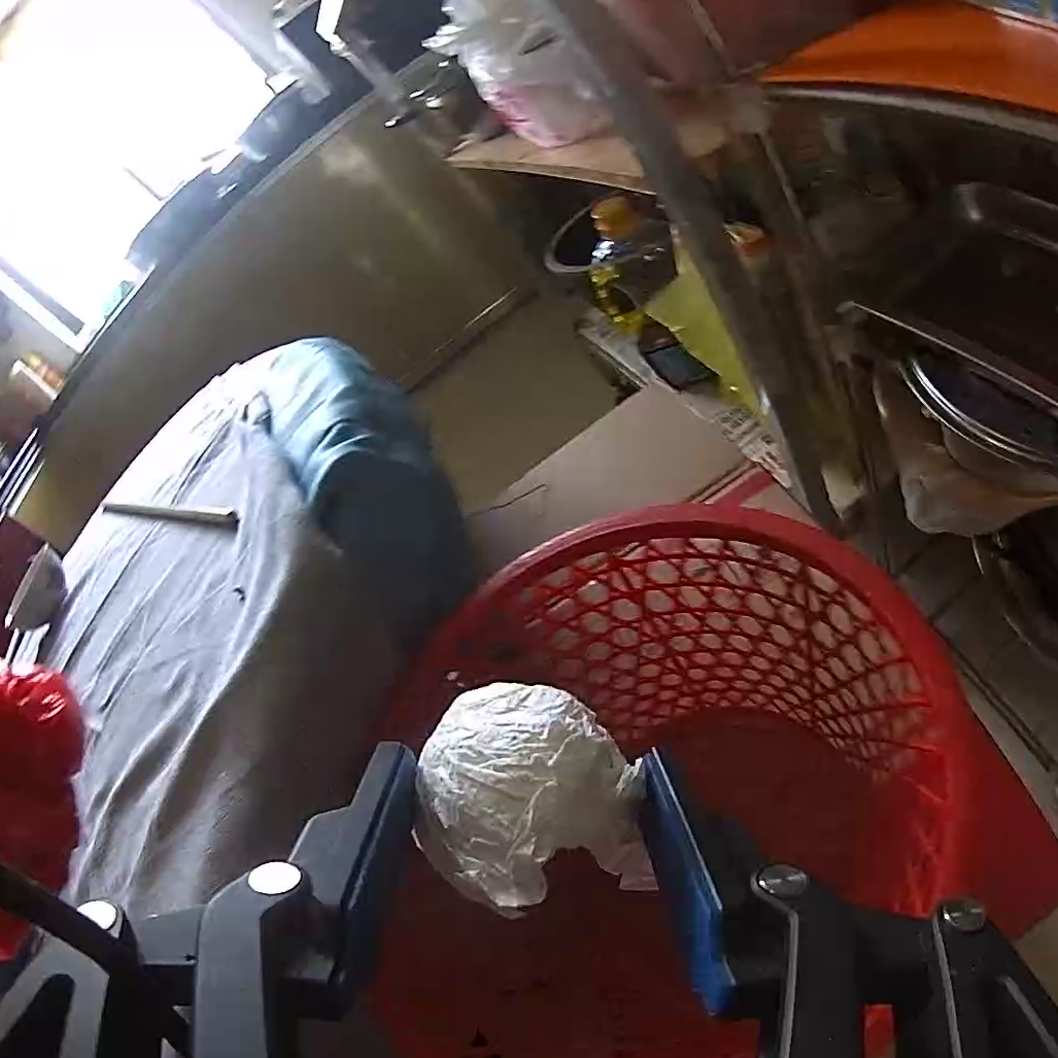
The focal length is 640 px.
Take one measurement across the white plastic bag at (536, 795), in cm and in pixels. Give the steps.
Real size ≈ 3.7 cm
Opposite edges: (419, 809), (642, 784)
Apparent size = √((642 - 419)² + (809 - 784)²) = 224 px
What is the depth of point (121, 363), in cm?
133.4
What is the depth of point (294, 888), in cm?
7.1
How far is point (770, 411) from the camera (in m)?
0.476
